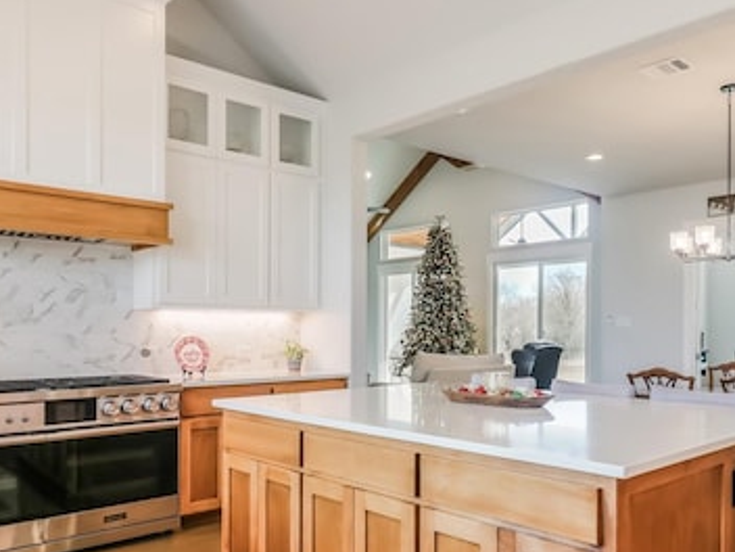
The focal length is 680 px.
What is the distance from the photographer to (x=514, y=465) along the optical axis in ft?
5.74

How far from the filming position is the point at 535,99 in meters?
5.21

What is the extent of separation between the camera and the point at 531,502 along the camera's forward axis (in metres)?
1.71

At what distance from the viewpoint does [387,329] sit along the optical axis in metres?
11.5

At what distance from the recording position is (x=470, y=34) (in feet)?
13.4

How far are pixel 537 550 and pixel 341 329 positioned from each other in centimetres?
344

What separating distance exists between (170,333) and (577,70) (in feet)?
10.2

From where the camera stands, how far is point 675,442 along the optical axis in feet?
5.79

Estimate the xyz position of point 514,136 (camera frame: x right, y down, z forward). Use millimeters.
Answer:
(1351, -1249, 6151)

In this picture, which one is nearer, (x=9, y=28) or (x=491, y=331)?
(x=9, y=28)

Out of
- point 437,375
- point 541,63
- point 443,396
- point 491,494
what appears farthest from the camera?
point 437,375

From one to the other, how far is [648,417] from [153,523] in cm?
288

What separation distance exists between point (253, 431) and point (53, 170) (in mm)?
2046

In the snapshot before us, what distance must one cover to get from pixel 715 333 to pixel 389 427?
788 cm

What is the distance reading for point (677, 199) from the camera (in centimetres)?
764

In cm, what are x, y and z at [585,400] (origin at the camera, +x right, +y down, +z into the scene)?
(94, 54, 281)

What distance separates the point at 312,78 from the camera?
5204mm

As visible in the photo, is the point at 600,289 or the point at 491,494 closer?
the point at 491,494

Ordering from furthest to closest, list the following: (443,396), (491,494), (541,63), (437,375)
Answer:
(437,375) > (541,63) > (443,396) > (491,494)

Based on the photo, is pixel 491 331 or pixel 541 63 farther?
pixel 491 331

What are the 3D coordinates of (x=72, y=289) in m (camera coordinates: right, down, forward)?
(-1.83, 0.10, 4.37)

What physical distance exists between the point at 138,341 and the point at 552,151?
418 cm

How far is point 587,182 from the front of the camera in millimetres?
7753
